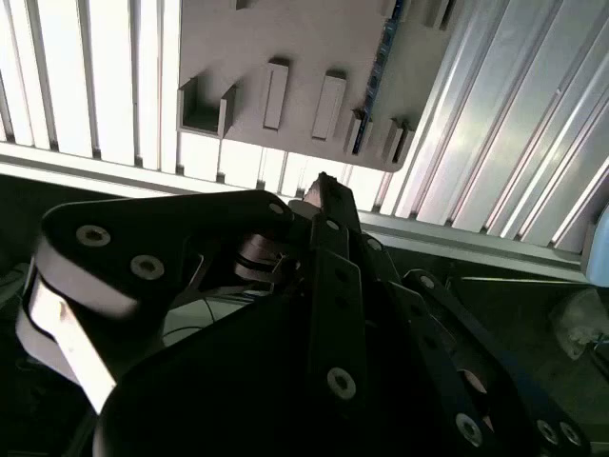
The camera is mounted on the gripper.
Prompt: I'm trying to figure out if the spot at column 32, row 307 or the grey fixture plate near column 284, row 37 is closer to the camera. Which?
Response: spot at column 32, row 307

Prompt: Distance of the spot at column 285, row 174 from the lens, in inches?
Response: 14.4

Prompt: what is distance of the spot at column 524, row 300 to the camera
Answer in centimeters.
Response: 131.5

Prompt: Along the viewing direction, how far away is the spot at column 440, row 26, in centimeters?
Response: 27.2

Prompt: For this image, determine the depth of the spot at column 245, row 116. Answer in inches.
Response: 12.9

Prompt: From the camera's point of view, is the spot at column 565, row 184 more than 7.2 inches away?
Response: Yes.

